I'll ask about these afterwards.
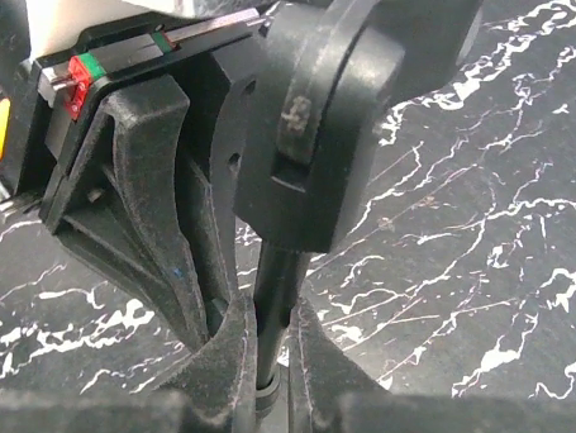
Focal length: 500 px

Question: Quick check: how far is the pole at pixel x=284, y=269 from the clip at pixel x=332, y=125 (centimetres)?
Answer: Looks like 4.8 cm.

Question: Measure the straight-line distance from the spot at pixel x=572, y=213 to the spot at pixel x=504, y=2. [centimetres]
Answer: About 25.5 cm, straight-line.

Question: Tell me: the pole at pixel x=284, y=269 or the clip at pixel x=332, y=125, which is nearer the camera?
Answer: That would be the clip.

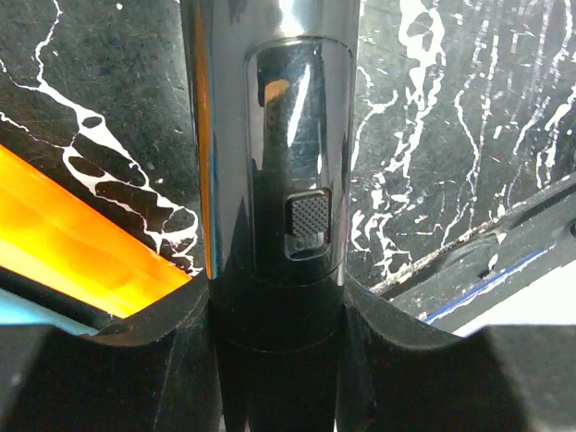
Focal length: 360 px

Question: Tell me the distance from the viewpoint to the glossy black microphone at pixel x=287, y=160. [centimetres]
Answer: Estimated at 7.3 cm.

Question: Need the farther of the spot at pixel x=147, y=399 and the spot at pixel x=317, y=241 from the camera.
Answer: The spot at pixel x=317, y=241 sits farther back.

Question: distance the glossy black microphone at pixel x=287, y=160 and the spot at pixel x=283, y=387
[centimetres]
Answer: Looks like 5.9 cm.

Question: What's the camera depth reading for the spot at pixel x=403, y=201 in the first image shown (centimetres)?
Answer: It's 40.5 cm away.

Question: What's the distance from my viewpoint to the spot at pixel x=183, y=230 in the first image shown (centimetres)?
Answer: Estimated at 18.6 cm.

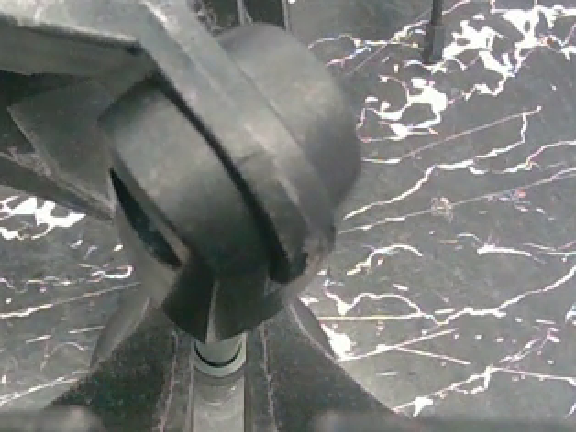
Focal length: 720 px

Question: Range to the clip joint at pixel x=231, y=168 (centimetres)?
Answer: Maybe 6.9 cm.

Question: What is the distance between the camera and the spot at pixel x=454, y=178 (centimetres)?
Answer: The spot at pixel x=454, y=178 sits about 39.7 cm away.

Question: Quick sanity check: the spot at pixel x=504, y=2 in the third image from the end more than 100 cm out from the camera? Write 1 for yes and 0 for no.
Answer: 0

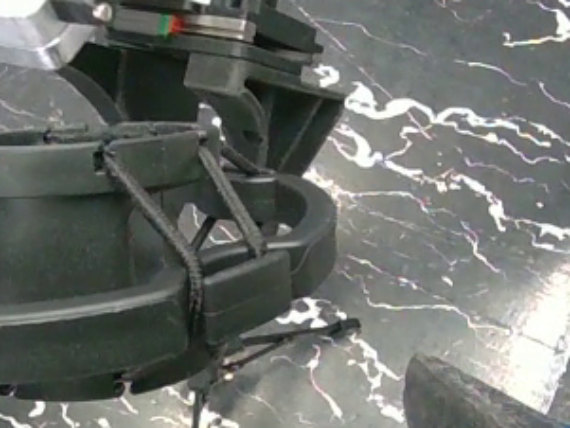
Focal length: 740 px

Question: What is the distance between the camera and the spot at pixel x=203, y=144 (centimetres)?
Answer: About 12.6 cm from the camera.

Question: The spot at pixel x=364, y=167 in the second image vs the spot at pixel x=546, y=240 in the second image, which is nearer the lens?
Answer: The spot at pixel x=364, y=167 in the second image, it seems.

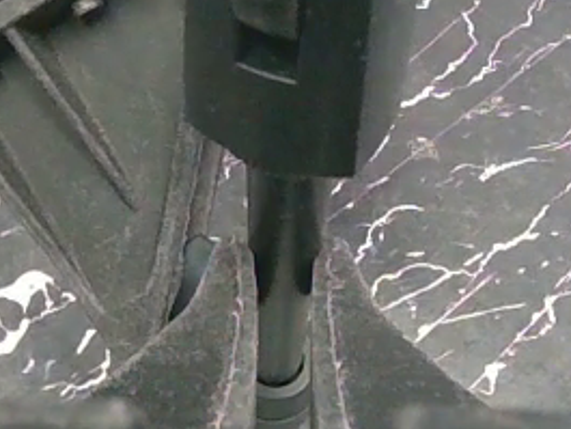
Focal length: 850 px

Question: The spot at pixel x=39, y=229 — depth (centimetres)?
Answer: The depth is 19.1 cm.

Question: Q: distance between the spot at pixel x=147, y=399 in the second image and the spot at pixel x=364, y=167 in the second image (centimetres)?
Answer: They're about 18.3 cm apart.

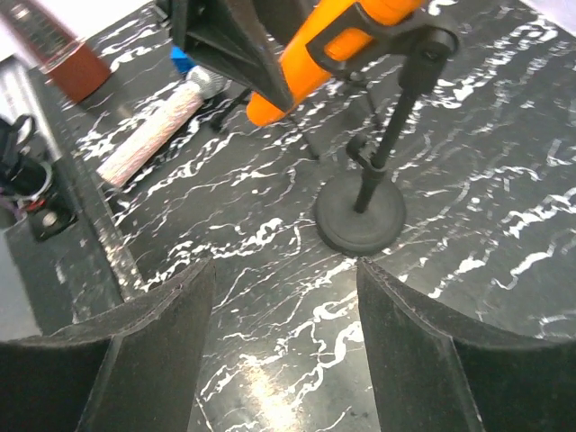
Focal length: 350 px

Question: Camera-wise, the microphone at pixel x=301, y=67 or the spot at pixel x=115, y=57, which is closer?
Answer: The microphone at pixel x=301, y=67.

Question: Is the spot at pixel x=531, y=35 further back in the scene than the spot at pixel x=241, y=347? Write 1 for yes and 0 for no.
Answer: 1

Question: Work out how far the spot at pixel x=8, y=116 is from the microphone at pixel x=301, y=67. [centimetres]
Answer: Somewhere around 67.0 cm.

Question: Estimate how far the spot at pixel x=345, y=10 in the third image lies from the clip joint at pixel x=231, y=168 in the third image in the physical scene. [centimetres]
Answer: They're about 38.3 cm apart.

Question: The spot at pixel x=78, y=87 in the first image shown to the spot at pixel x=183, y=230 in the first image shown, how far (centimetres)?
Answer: The distance is about 7.0 cm.

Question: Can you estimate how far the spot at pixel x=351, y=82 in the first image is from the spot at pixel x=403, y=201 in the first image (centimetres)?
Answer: Somewhere around 33.8 cm.

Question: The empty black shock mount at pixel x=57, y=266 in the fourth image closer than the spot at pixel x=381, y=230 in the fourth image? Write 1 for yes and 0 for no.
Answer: 1

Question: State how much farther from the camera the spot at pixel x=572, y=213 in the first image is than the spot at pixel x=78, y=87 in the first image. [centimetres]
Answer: 26.8 cm, approximately.

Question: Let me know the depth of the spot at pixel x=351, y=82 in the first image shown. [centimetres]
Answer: Close to 7.7 cm.

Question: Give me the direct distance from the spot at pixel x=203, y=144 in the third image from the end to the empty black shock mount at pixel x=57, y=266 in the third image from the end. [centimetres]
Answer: It's about 3.4 cm.

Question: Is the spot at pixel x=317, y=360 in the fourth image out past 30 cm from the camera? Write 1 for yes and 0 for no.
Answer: 1

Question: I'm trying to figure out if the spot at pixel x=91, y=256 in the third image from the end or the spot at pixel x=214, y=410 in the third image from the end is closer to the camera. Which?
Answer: The spot at pixel x=91, y=256 in the third image from the end is nearer.

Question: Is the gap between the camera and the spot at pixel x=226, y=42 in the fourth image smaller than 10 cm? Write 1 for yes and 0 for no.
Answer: 0

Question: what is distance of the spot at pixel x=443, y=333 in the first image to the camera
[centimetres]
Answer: About 34.9 cm.

